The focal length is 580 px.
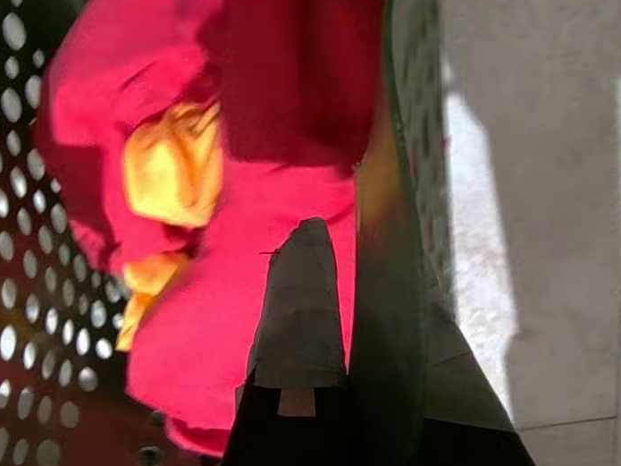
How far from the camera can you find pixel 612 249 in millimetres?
476

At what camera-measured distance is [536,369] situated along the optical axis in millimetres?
530

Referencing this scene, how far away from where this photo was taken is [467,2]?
0.40 metres

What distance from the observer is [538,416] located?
554mm

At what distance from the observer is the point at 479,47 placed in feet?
1.35

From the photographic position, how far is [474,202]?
0.46m

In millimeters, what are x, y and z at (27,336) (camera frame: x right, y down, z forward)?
(-132, 48, 263)

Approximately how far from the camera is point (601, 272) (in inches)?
19.09

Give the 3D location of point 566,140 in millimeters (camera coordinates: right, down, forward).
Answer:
(193, -70, 438)

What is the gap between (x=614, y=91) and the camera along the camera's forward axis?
1.385 feet

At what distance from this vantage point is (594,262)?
1.578ft

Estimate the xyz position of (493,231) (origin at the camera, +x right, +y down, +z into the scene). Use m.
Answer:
(0.149, -0.002, 0.469)
